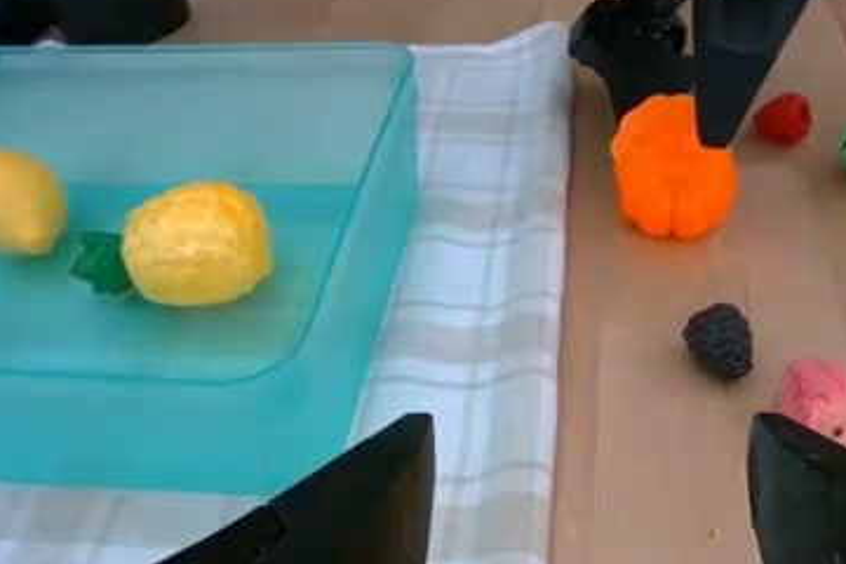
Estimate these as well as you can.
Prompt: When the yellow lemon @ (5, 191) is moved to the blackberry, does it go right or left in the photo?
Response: right

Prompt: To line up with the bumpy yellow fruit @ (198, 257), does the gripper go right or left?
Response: left

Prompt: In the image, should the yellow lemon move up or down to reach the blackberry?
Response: down

